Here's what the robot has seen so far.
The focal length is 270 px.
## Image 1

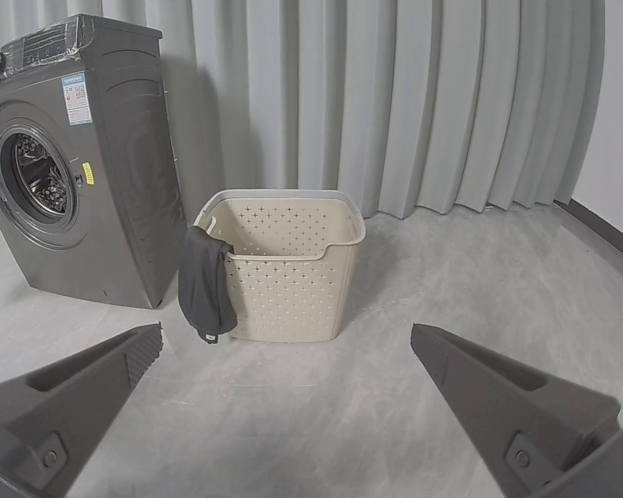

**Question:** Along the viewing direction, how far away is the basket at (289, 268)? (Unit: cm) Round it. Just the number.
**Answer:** 57

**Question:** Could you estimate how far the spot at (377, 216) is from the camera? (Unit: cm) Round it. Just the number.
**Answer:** 133

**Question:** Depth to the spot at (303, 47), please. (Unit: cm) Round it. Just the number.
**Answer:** 82

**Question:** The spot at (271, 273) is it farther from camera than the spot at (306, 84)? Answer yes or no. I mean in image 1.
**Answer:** no

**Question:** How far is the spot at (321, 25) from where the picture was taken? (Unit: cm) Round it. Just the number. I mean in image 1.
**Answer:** 75

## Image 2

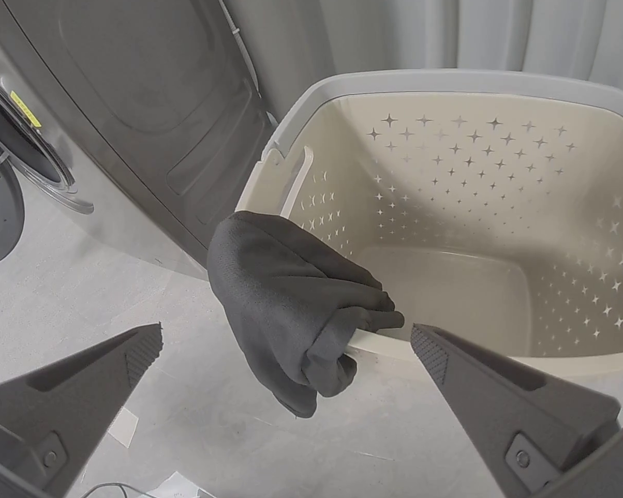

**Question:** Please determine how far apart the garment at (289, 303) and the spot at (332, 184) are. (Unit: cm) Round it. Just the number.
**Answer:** 23

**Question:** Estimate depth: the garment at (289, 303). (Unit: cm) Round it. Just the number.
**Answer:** 15

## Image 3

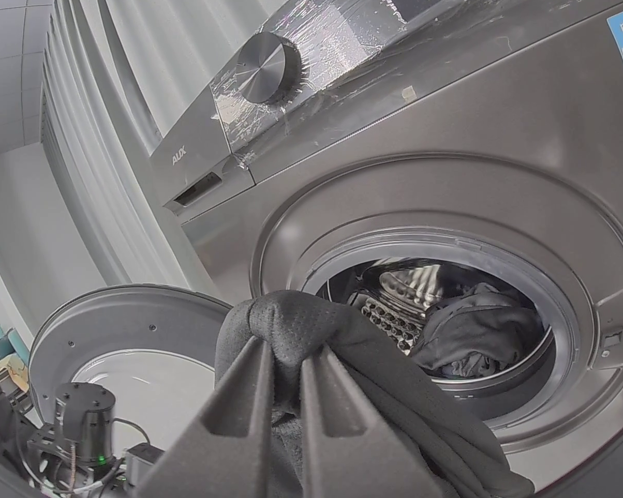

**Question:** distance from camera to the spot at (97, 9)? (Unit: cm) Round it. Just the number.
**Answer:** 78

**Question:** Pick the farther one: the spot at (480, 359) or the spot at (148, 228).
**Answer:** spot at (148, 228)

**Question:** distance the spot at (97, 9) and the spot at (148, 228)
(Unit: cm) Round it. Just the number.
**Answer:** 129

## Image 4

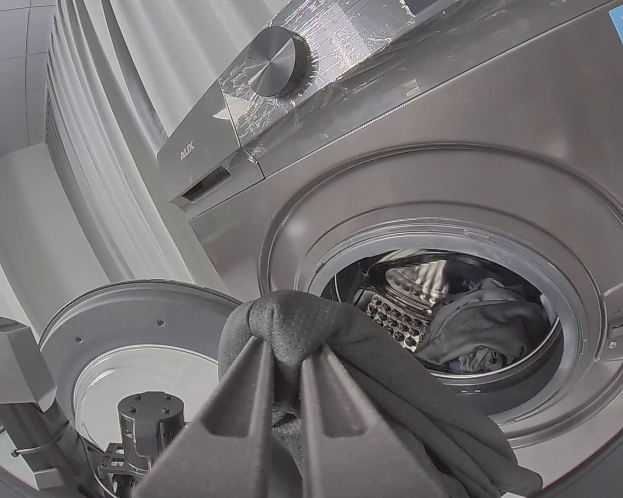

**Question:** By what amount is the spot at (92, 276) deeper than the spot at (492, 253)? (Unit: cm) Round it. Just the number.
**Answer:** 284

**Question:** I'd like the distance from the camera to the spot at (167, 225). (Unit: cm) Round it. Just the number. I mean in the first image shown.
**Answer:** 84

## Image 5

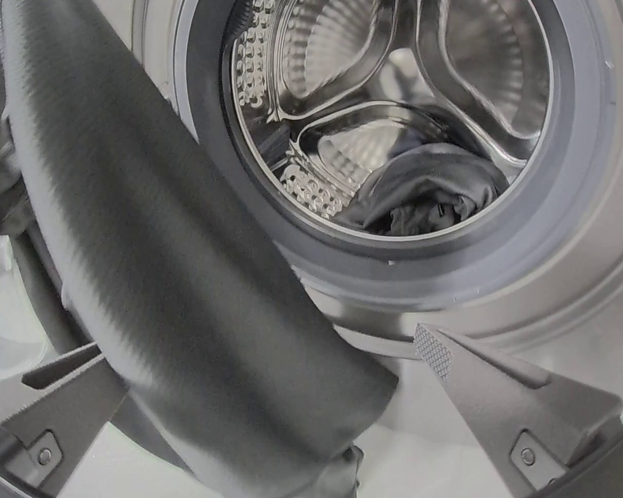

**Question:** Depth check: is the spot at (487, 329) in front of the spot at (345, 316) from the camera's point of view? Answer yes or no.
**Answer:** yes

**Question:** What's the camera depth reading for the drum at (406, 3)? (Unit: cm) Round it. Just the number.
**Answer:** 28

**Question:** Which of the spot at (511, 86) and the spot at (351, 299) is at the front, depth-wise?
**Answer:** spot at (351, 299)

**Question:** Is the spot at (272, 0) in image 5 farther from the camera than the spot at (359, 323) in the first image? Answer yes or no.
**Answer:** no

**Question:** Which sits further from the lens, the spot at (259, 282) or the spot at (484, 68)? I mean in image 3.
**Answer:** spot at (259, 282)

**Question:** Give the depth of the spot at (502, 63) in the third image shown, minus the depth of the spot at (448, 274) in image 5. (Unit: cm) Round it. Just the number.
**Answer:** -8

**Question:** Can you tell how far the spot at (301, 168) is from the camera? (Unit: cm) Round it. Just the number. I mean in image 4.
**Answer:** 24

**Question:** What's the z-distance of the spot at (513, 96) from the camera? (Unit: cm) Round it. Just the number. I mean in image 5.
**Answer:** 31

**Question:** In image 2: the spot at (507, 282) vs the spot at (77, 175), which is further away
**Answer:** spot at (507, 282)

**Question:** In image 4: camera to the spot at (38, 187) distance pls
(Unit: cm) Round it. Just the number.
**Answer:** 255

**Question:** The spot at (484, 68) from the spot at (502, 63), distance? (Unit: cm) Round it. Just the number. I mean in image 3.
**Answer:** 1

